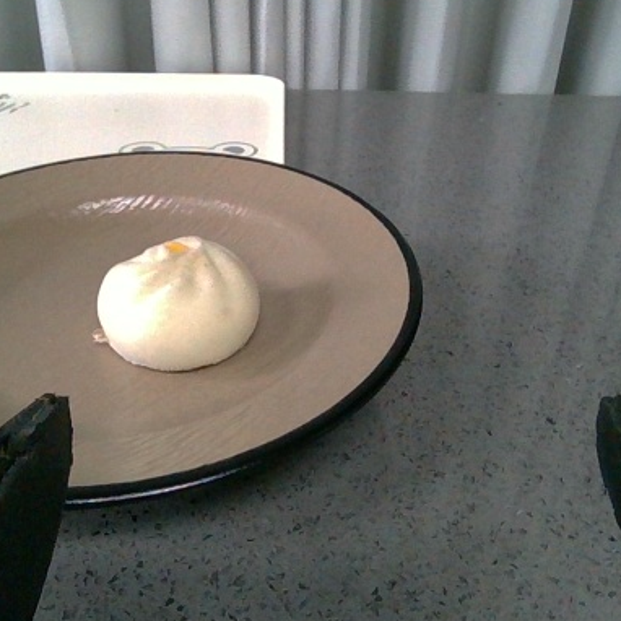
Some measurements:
Give your best guess for how wide the white bun is. Use centimeters. -> 6.0
Tell me the distance from the viewpoint to the white bun. Use centimeters. -> 22.6
